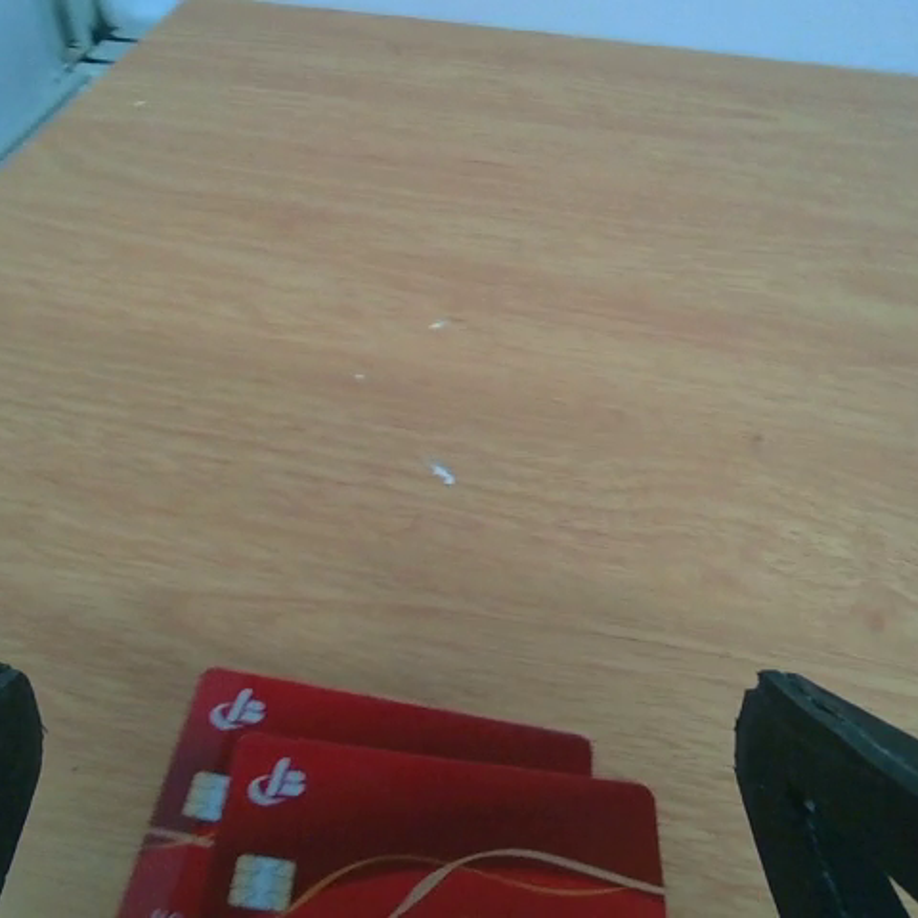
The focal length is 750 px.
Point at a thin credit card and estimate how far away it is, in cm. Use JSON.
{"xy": [333, 830], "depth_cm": 14.2}
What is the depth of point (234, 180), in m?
0.296
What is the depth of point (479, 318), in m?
0.244
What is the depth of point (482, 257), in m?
0.266
